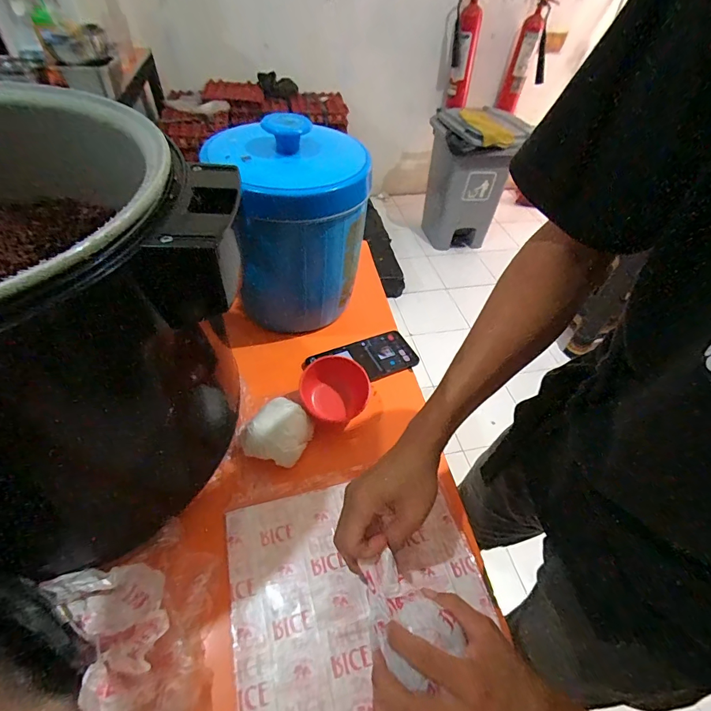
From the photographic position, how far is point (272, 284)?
0.548 meters

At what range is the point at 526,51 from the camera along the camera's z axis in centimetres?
223.8

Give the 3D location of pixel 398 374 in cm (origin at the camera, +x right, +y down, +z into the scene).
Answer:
(6.5, 2.9, 59.3)

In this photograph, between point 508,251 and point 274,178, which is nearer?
point 274,178

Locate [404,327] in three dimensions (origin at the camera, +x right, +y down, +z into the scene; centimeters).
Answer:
(24.5, -14.0, 198.2)

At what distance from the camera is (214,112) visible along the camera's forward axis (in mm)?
2150

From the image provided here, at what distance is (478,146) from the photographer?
196.2cm

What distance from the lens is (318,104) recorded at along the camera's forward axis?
87.33 inches

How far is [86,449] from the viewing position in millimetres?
391

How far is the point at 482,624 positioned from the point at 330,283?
17.58 inches

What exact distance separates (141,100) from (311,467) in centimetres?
244.5

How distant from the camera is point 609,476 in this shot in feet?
1.317

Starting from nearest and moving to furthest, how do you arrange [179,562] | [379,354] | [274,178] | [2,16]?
1. [179,562]
2. [274,178]
3. [379,354]
4. [2,16]

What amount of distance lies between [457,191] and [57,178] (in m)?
2.164

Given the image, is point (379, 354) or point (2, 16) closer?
point (379, 354)

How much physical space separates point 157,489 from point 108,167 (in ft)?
1.249

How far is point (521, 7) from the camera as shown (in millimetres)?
2124

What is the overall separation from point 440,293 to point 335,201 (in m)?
1.771

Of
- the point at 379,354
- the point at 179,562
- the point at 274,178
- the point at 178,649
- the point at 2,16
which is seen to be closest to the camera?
the point at 178,649

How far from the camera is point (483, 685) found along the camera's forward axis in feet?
0.963

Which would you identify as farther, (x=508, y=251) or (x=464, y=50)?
(x=508, y=251)

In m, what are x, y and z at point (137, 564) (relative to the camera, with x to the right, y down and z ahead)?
(-0.209, 0.201, 0.380)

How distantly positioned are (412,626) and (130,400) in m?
0.346
